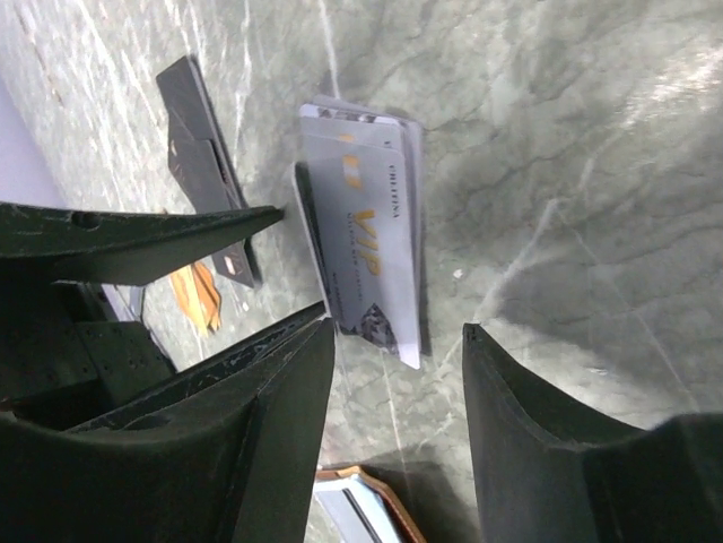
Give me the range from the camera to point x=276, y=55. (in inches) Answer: Around 7.5 in
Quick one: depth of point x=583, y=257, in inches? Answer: Around 4.7 in
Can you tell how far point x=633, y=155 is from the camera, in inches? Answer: Around 4.0 in
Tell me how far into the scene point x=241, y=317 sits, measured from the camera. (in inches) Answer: Around 13.6 in
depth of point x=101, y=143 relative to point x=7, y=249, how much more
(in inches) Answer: Around 11.5 in
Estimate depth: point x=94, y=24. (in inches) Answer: Around 13.5 in
